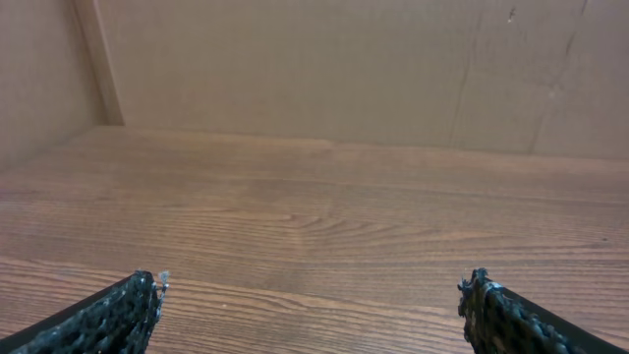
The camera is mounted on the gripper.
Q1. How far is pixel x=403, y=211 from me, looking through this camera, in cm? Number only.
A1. 42.1

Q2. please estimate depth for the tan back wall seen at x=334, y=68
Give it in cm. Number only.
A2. 56.7

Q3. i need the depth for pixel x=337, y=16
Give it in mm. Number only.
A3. 527

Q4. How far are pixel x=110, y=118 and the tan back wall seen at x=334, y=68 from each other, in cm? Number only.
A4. 49.4

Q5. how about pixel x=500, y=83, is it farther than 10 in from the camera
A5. yes

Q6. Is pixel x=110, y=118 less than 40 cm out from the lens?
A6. no

